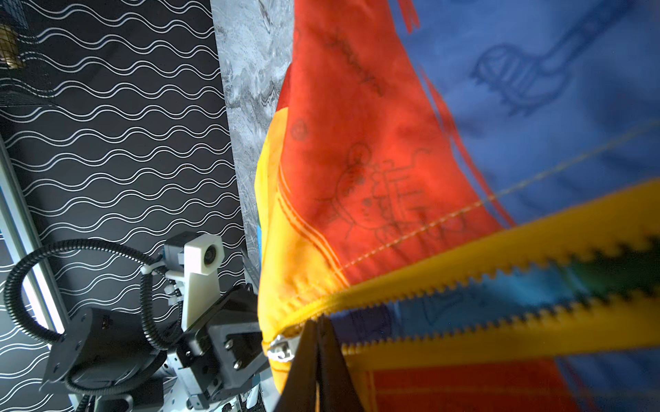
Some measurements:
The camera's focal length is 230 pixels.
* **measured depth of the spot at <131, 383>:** 21.7 cm
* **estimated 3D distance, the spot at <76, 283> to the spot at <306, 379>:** 66.2 cm
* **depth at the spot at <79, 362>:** 19.3 cm
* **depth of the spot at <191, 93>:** 53.7 cm
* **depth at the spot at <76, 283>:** 48.1 cm
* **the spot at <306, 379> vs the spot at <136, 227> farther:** the spot at <136, 227>
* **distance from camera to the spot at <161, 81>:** 50.5 cm
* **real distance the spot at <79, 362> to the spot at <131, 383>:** 4.9 cm
